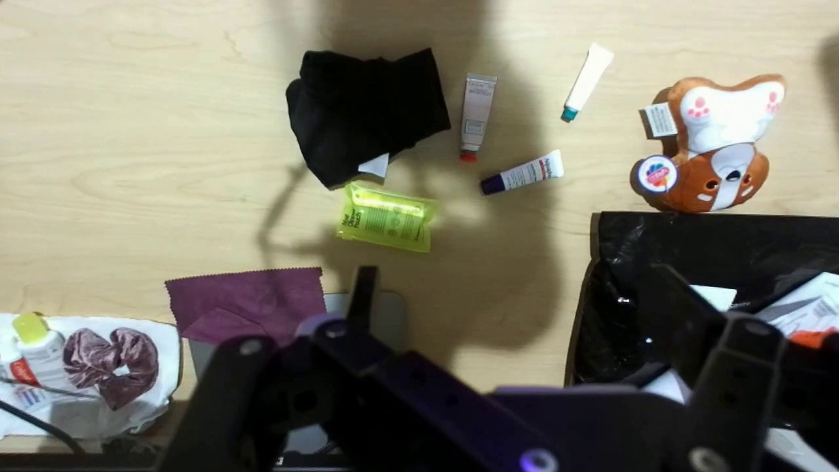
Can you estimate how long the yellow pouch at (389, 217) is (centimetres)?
About 8.8 centimetres.

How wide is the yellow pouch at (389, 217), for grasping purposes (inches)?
It's about 2.2 inches across.

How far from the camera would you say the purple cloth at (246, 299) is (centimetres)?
Maybe 51.7 centimetres.

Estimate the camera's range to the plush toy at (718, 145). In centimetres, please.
Looks like 44.2 centimetres.

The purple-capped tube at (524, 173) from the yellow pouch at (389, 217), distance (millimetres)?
About 140 millimetres apart.

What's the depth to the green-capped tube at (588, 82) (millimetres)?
Its depth is about 454 millimetres.

